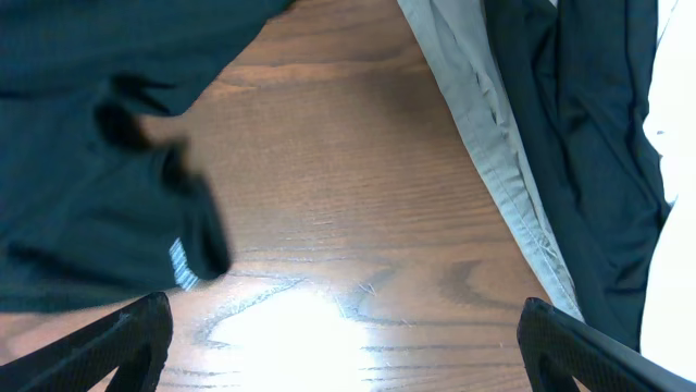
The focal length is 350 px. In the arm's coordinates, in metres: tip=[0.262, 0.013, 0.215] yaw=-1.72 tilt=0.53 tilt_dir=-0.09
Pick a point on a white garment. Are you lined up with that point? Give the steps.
White garment: pixel (668, 330)
Going straight down, the gripper lands at: (355, 259)
Offset right in the image ~ 0.240 m
Offset up in the image ~ -0.049 m
Image right, in the arm's axes = (cos(yaw), sin(yaw)) = (cos(-1.72), sin(-1.72)) = (-0.149, -0.989)
Image up, in the arm's axes = (-sin(yaw), cos(yaw)) = (0.989, -0.149)
Move = offset right * image right + offset up * image up = 0.240 * (-0.149, -0.989) + (-0.049) * (0.989, -0.149) = (-0.084, -0.230) m
Target = tip + move = (0.262, 0.013) + (-0.084, -0.230) = (0.178, -0.217) m
Distance to move = sqrt((-0.084)**2 + (-0.230)**2) = 0.245 m
Lined up (within 0.02 m)? 0.245 >= 0.02, so no
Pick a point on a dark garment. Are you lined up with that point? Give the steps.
Dark garment: pixel (573, 50)
Going straight down, the gripper lands at: (355, 259)
Offset right in the image ~ 0.188 m
Offset up in the image ~ 0.181 m
Image right, in the arm's axes = (cos(yaw), sin(yaw)) = (cos(-1.72), sin(-1.72)) = (-0.149, -0.989)
Image up, in the arm's axes = (-sin(yaw), cos(yaw)) = (0.989, -0.149)
Move = offset right * image right + offset up * image up = 0.188 * (-0.149, -0.989) + 0.181 * (0.989, -0.149) = (0.151, -0.213) m
Target = tip + move = (0.262, 0.013) + (0.151, -0.213) = (0.413, -0.200) m
Distance to move = sqrt(0.151**2 + (-0.213)**2) = 0.261 m
Lined up (within 0.02 m)? 0.261 >= 0.02, so no
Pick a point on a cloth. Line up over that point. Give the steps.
Cloth: pixel (446, 21)
Going straight down, the gripper lands at: (355, 259)
Offset right in the image ~ 0.083 m
Offset up in the image ~ 0.216 m
Image right, in the arm's axes = (cos(yaw), sin(yaw)) = (cos(-1.72), sin(-1.72)) = (-0.149, -0.989)
Image up, in the arm's axes = (-sin(yaw), cos(yaw)) = (0.989, -0.149)
Move = offset right * image right + offset up * image up = 0.083 * (-0.149, -0.989) + 0.216 * (0.989, -0.149) = (0.201, -0.114) m
Target = tip + move = (0.262, 0.013) + (0.201, -0.114) = (0.463, -0.101) m
Distance to move = sqrt(0.201**2 + (-0.114)**2) = 0.231 m
Already lined up (within 0.02 m)? 0.231 >= 0.02, so no
